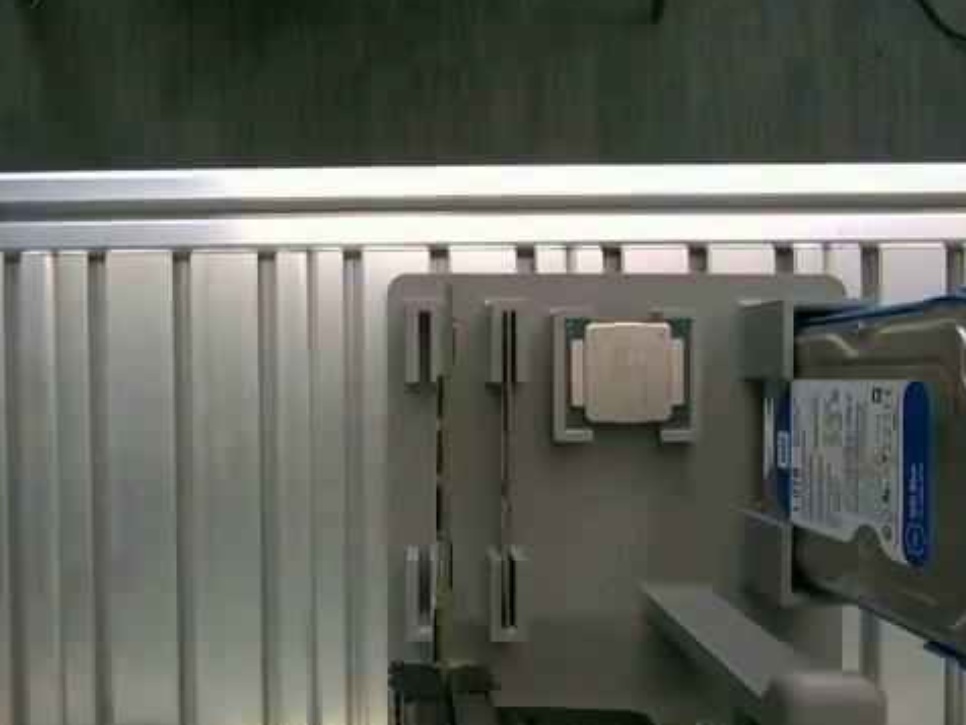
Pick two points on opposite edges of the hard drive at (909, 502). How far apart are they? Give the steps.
Physical span ≈ 10.3 cm
Edges: (909, 307), (909, 628)
Span in pixels = 628 − 307 = 321 px
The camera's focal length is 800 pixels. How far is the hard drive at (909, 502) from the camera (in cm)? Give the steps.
Distance = focal length × physical span ÷ span in pixels = 800 × 10.3 ÷ 321 = 25.7 cm
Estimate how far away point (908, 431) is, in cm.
25.3
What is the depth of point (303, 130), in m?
1.203
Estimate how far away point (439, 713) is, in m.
0.130
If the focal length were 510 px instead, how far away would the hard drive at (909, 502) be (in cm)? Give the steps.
Distance = focal length × physical span ÷ span in pixels = 510 × 10.3 ÷ 321 = 16.4 cm
